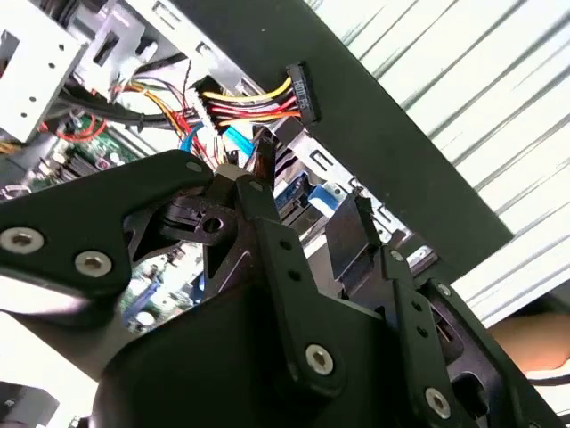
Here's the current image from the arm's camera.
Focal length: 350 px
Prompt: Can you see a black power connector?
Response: Yep.

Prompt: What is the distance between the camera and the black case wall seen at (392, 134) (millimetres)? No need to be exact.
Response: 166 mm.

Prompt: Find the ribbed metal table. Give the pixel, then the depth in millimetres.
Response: (472, 72), 321 mm

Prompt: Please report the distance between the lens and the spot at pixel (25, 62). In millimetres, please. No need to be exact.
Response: 163 mm.

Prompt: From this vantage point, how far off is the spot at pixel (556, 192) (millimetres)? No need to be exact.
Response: 370 mm.

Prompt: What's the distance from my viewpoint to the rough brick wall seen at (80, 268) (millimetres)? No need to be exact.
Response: Not in the image.

